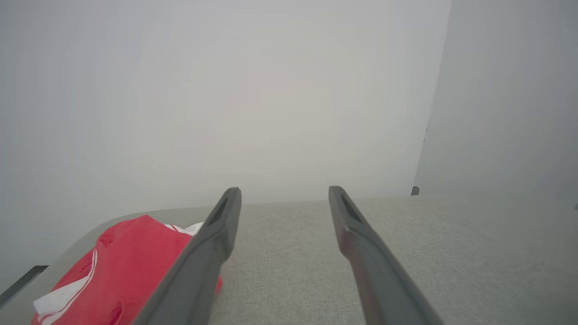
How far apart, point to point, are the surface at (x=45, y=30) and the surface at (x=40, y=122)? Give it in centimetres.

about 21.5 centimetres

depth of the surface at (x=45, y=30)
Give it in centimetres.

about 43.0 centimetres

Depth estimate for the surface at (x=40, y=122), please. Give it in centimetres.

about 50.3 centimetres

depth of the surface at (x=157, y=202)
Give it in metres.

about 0.622 metres

